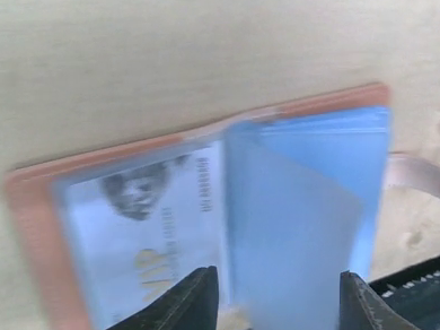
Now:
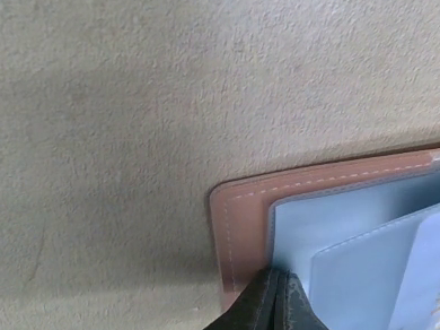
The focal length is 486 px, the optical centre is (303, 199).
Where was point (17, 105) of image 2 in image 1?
out of view
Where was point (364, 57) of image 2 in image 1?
[136, 60]
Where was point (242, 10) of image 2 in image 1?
[35, 36]
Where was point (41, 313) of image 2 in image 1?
out of view
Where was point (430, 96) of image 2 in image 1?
[200, 85]
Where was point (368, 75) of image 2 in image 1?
[144, 73]
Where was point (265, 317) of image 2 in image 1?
on the gripper
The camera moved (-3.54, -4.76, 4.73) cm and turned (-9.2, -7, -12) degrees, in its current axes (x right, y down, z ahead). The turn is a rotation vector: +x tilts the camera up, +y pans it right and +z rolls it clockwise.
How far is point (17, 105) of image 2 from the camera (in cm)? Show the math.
In image 1: out of view, so can't triangulate
Estimated depth ~ 8.6 cm
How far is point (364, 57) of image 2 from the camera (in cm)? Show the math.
In image 1: (136, 60)
Lens distortion: small
Without the rotation = (136, 60) rotated by (9.2, 7, 12) degrees = (233, -50)
Parallax in x = 233 - 364 = -131 px
Pixels from centre = 233 - 303 = -70 px
Depth = (focal length * move right - pixels from centre * move ahead) / parallax = (486 * (-3.54) - (-70) * 4.73) / (-131) = (-1720.44 - (-331.1)) / (-131) = -1389.34 / (-131) = 10.6 cm
